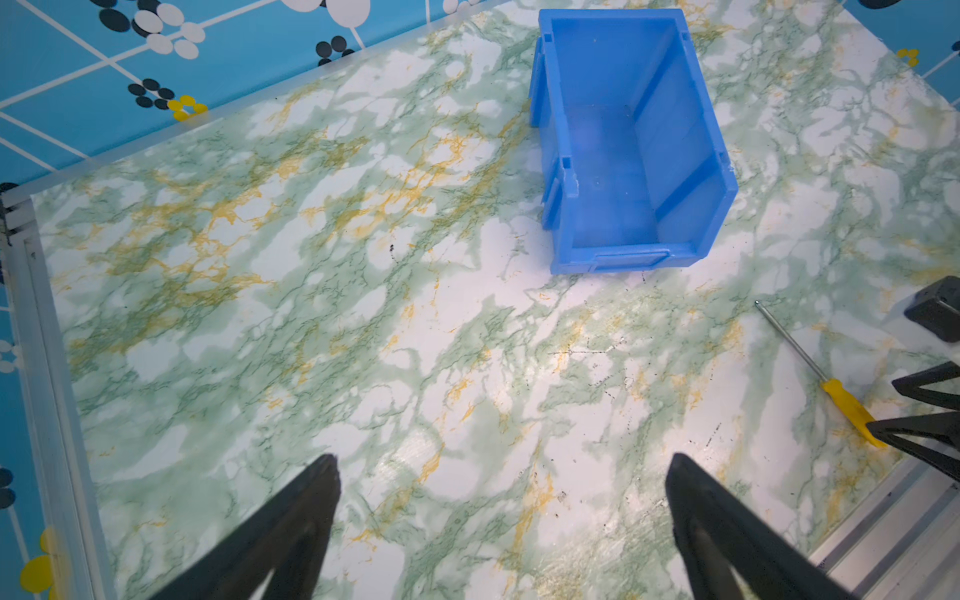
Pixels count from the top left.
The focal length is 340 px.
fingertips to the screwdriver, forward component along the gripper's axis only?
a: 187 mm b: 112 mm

a

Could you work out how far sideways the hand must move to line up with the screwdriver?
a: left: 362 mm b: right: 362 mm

b

